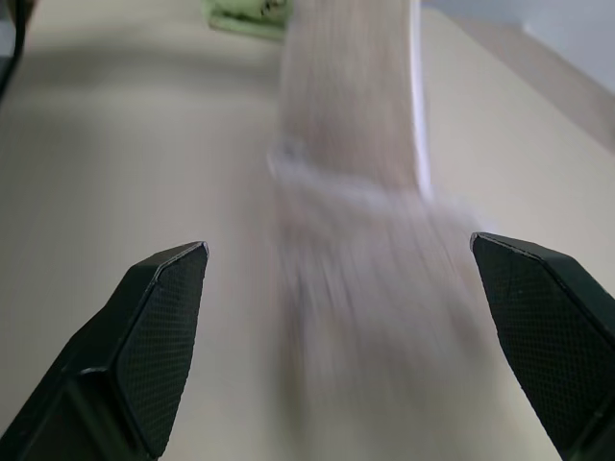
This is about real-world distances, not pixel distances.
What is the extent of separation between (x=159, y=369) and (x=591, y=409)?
2.90 inches

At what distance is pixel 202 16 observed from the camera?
407mm

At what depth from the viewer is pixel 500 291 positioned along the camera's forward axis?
89 millimetres

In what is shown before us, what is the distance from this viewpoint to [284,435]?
0.14 metres

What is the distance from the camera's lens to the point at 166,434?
7.1 centimetres

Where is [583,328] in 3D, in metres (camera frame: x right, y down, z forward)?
(0.047, 0.016, 0.062)

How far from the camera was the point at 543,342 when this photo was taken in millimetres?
73

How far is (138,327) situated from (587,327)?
74 mm

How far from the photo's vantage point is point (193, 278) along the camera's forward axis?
0.297 feet

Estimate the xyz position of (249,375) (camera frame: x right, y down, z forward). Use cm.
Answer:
(-2.2, 5.9, 15.5)

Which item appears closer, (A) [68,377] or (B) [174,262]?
(A) [68,377]

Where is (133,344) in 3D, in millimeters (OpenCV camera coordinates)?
(-27, 18, 61)

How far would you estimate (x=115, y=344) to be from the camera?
5.8 cm

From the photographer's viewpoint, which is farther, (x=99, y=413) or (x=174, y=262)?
(x=174, y=262)

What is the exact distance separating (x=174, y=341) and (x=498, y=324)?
0.07 meters

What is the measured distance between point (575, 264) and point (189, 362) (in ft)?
0.27

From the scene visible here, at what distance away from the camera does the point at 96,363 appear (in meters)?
0.06

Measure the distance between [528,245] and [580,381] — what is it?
0.100 ft

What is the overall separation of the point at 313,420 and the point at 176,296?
9.7cm

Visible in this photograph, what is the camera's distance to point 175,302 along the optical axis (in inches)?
3.05
